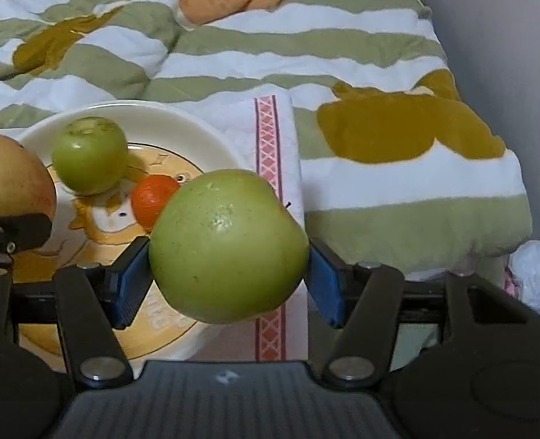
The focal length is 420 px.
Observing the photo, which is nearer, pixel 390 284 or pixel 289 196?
pixel 390 284

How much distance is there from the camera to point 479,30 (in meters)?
0.78

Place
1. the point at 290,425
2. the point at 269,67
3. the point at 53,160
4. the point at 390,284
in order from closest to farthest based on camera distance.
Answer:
1. the point at 290,425
2. the point at 390,284
3. the point at 53,160
4. the point at 269,67

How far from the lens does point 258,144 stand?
31.7cm

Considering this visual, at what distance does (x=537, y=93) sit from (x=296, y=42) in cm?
44.3

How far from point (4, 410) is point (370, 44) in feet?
2.36

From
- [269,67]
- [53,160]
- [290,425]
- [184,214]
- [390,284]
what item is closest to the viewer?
[290,425]

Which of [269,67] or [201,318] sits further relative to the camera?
[269,67]

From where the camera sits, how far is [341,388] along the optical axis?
0.200 feet

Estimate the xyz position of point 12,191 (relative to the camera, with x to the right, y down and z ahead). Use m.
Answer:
(-0.129, -0.010, 0.186)

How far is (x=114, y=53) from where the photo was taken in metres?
0.58

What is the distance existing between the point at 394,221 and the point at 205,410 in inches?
15.59

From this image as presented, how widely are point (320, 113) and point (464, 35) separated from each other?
598 mm

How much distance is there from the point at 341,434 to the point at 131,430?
0.03 metres

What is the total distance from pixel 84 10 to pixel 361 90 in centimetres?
55.4

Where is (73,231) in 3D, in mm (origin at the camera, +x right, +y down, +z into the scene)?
(-129, 11, 262)

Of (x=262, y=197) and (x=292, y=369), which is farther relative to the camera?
(x=262, y=197)

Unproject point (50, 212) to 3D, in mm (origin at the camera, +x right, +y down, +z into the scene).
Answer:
(-119, -1, 212)

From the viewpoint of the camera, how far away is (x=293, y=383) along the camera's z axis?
5.9 cm

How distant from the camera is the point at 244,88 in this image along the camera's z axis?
0.60m

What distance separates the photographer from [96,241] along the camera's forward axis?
0.852 ft

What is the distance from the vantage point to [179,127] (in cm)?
28.6

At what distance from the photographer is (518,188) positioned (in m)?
0.42
